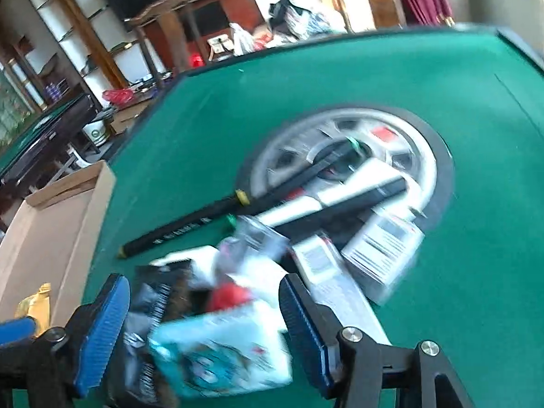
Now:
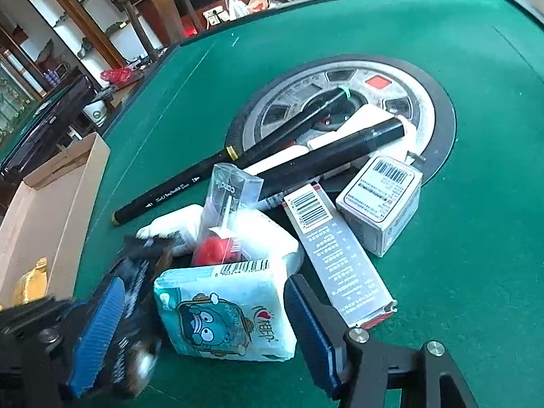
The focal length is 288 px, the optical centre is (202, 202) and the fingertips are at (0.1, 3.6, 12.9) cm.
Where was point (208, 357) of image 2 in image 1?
[211, 395]
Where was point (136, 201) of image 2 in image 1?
[144, 236]
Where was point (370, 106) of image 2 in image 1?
[376, 161]
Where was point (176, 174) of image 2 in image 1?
[186, 214]
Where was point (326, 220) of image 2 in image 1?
[333, 272]
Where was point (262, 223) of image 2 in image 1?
[273, 270]
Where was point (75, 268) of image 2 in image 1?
[80, 295]
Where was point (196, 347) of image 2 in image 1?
[199, 388]
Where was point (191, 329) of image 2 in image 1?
[192, 374]
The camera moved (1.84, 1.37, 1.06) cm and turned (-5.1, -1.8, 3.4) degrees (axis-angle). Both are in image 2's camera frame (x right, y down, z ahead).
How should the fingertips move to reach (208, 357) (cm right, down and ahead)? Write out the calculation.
Same point in image 1: (211, 395)
Lens distortion: too large to triangulate
Depth by eye: about 15.2 cm
Right of the camera: about 0.4 cm
Down from the camera: about 9.1 cm
From the fingertips = (right, down, depth) - fingertips = (0.4, 9.1, 15.2) - (0.1, 3.6, 12.9) = (0.3, 5.5, 2.3) cm
Would the fingertips close on that exact spot? no
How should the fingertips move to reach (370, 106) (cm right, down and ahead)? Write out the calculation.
Same point in image 1: (376, 161)
Lens distortion: large, but it mostly cancels out here
Corrected for the turn = (376, 161) rotated by (5.1, 1.8, -3.4) degrees = (388, 122)
Disparity in x = 388 - 370 = 18 px
Pixels from centre = 388 - 202 = 186 px
Depth = (focal length * move right - pixels from centre * move ahead) / disparity = (288 * 1.84 - 186 * 1.06) / 18 = (529.92 - 197.16) / 18 = 332.76 / 18 = 18.5 cm
Right of the camera: about 12.9 cm
Down from the camera: about -7.4 cm
From the fingertips = (right, down, depth) - fingertips = (12.9, -7.4, 18.5) - (0.1, 3.6, 12.9) = (12.8, -11.0, 5.6) cm
Would the fingertips close on that exact spot? no
